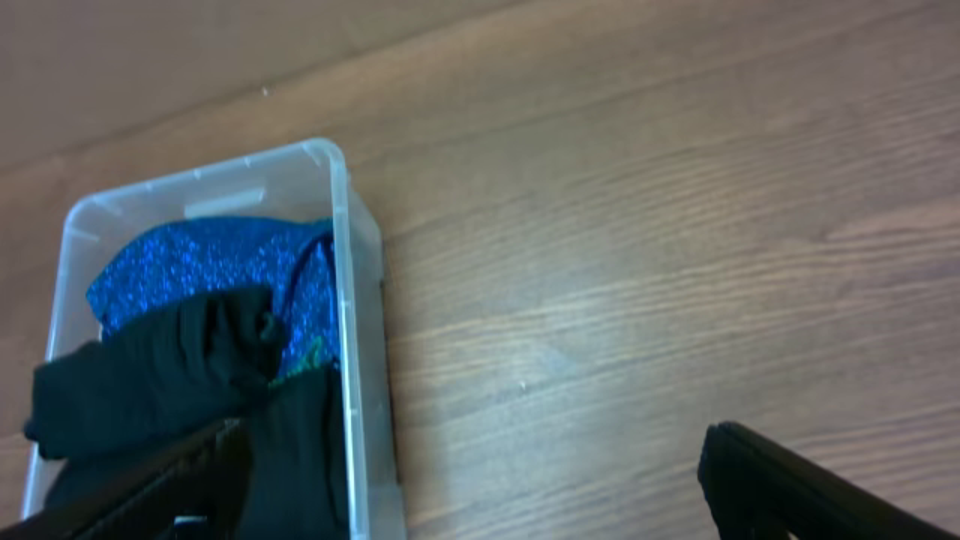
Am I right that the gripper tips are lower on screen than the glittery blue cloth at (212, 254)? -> Yes.
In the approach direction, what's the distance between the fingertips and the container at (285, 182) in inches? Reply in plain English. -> Along where the gripper points, the separation between its tips and the container is 14.9 inches.
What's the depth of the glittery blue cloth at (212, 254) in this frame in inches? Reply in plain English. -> The camera sees the glittery blue cloth at a depth of 16.8 inches.
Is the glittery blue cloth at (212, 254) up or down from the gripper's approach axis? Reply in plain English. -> In the end effector's frame, pointing straight at the glittery blue cloth at (212, 254) requires the gripper to move down.
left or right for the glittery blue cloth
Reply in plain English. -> To reach the glittery blue cloth, the hand has to go left.
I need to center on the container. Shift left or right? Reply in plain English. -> Relative to the end effector, the container falls on the left.
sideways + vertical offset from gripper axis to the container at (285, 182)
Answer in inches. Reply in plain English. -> Aligning the claw with the container at (285, 182) in the gripper's frame takes 7.2 inches left and 1.8 inches down.
